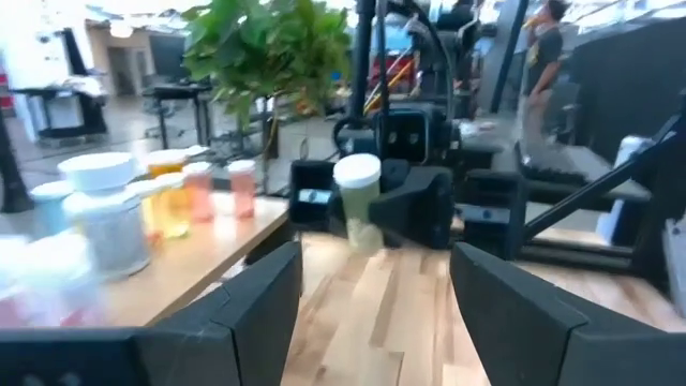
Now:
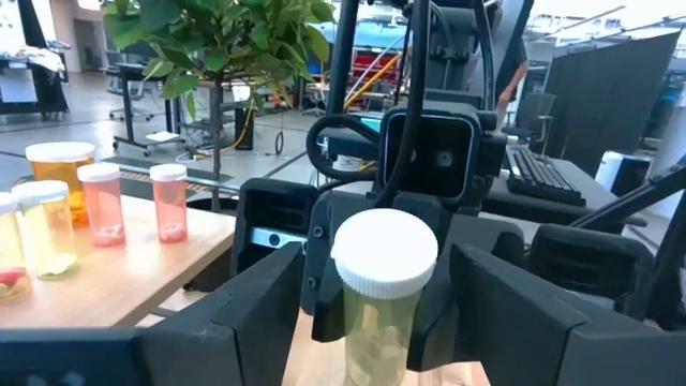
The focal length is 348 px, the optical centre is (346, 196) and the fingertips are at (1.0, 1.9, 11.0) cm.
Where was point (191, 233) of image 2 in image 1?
[256, 213]
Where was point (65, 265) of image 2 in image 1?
[181, 231]
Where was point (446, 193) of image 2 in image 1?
[417, 159]
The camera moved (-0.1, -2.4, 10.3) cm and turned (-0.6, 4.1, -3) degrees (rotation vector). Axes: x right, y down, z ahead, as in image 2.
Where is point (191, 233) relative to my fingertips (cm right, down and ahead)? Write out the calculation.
Same point in image 1: (256, 213)
Lens distortion: small
With the camera's turn undone = (256, 213) rotated by (0.6, -4.1, 3) degrees = (228, 204)
Parallax in x = 228 − 191 = 37 px
Pixels from centre = 228 − 346 = -118 px
Depth = (focal length × move right − pixels from centre × move ahead) / parallax = (348 × (-0.1) − (-118) × 10.3) / 37 = (-34.8 − (-1215.4)) / 37 = 1180.6 / 37 = 31.9 cm
Right of the camera = (x − centre x) × depth / focal length = (191 − 346) × 31.9 / 348 = -14.2 cm
Down from the camera = (y − centre y) × depth / focal length = (233 − 196) × 31.9 / 348 = 3.4 cm
From the fingertips = (right, down, depth) − fingertips = (-14.2, 3.4, 31.9) − (1.0, 1.9, 11.0) = (-15.2, 1.5, 20.9) cm
Would closing now pinch that exact spot? no
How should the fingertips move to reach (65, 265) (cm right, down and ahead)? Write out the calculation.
Same point in image 1: (181, 231)
Lens distortion: small
With the camera's turn undone = (181, 231) rotated by (0.6, -4.1, 3) degrees = (148, 219)
Parallax in x = 148 − 65 = 83 px
Pixels from centre = 148 − 346 = -198 px
Depth = (focal length × move right − pixels from centre × move ahead) / parallax = (348 × (-0.1) − (-198) × 10.3) / 83 = (-34.8 − (-2039.4)) / 83 = 2004.6 / 83 = 24.2 cm
Right of the camera ≈ -19.8 cm
Down from the camera ≈ 4.9 cm
From the fingertips = (right, down, depth) − fingertips = (-19.8, 4.9, 24.2) − (1.0, 1.9, 11.0) = (-20.8, 3.0, 13.2) cm
Would closing now pinch that exact spot? no
